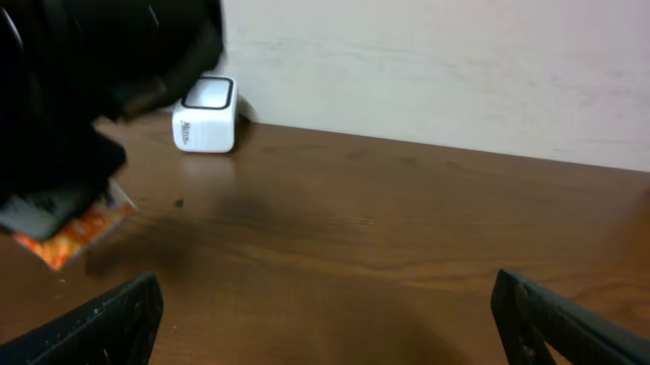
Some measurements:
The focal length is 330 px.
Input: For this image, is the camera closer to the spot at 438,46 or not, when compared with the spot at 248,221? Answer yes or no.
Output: no
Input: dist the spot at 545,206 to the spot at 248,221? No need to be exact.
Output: roughly 0.39 m
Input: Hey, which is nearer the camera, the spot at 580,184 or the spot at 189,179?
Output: the spot at 189,179
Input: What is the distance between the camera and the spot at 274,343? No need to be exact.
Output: roughly 0.25 m
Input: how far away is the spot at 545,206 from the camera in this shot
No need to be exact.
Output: roughly 0.44 m
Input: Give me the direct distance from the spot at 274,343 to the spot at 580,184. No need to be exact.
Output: roughly 0.52 m
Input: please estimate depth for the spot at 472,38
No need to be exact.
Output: roughly 0.49 m
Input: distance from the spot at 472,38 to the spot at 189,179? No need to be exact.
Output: roughly 0.46 m
